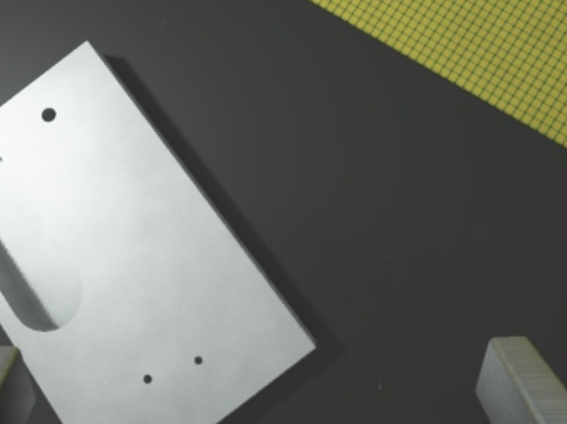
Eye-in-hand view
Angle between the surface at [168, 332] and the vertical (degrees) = 90
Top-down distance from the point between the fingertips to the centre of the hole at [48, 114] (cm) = 16
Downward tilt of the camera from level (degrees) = 85
